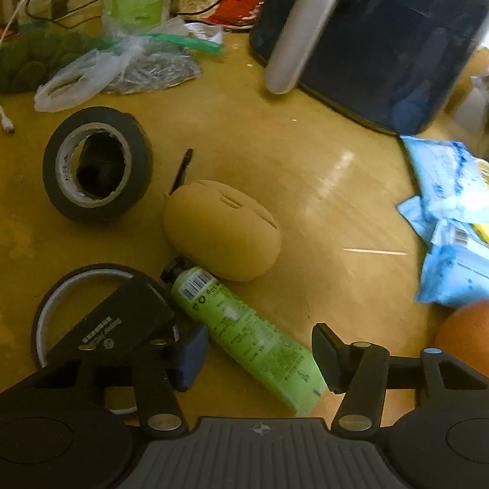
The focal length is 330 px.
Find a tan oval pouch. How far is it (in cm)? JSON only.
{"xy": [220, 236], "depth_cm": 17.0}
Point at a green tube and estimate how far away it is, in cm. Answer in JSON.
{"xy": [247, 330], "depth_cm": 16.5}
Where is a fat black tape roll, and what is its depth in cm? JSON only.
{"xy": [98, 171], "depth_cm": 18.5}
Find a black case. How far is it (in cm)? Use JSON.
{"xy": [112, 327], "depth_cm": 14.6}
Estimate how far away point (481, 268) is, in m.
0.217
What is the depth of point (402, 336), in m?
0.209
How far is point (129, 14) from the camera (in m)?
0.304
